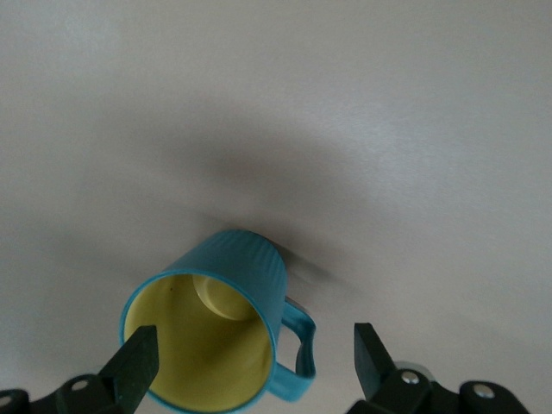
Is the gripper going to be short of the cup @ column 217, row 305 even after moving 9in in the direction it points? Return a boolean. false
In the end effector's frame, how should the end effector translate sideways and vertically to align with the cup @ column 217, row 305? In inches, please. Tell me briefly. Move the gripper 1.4in left and 1.0in down.
